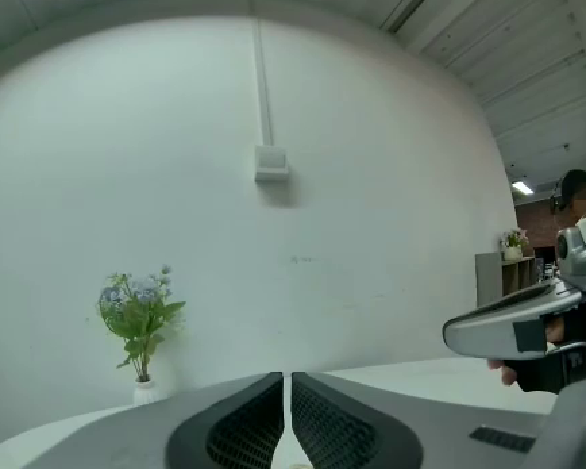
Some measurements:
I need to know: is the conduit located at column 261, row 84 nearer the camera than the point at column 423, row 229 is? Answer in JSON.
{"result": true}
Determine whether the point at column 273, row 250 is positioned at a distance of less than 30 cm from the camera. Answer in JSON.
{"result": false}
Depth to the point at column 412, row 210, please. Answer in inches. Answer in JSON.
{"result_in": 27.6}
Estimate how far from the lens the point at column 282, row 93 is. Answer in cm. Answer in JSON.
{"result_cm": 63.0}
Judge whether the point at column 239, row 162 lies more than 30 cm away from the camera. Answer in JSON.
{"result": true}
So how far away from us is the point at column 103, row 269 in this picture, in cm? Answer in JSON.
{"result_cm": 37.3}
